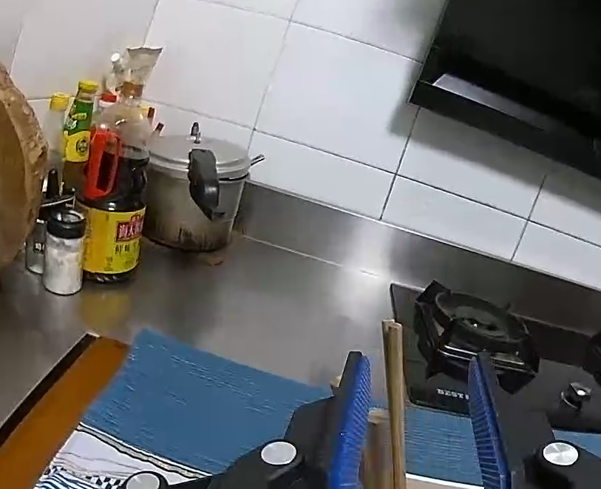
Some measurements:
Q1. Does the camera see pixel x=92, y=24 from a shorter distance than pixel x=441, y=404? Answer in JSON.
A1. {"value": false}

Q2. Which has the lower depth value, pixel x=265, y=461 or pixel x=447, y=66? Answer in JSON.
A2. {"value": "pixel x=265, y=461"}

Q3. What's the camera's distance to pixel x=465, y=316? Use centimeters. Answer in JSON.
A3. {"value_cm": 79.2}

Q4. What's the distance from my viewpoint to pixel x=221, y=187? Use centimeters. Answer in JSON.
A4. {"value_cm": 80.6}

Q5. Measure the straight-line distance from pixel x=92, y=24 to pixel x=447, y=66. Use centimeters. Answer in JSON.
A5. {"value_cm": 70.9}

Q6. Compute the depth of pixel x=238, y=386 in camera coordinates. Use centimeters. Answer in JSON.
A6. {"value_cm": 48.7}

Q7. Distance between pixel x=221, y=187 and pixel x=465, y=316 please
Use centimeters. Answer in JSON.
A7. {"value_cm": 50.1}

